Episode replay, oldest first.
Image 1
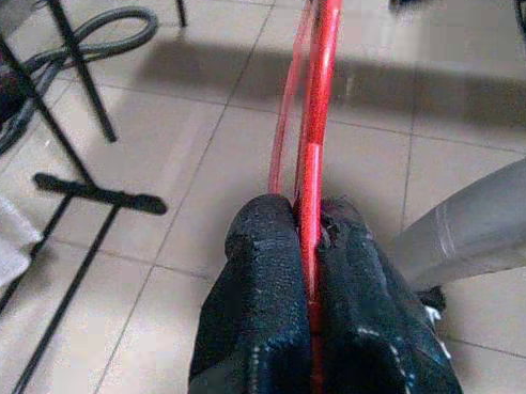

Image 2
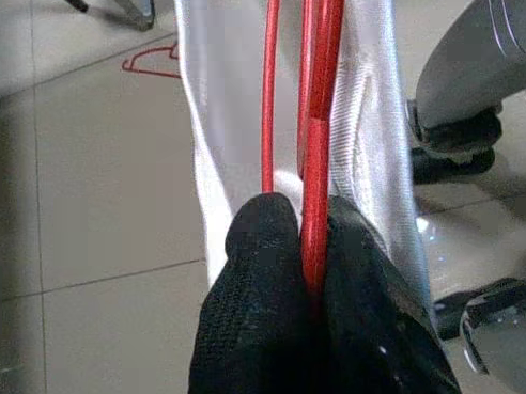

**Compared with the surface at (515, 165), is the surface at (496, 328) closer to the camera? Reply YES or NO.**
YES

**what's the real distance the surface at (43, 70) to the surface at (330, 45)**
1.246 m

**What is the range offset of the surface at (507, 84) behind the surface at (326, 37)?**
0.296 m

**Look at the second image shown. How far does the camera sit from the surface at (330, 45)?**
0.064 m

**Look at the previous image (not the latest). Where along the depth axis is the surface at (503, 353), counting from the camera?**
0.906 m

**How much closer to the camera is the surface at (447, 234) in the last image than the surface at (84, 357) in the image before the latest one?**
0.144 m

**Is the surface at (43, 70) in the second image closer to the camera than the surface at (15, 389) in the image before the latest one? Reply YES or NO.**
NO

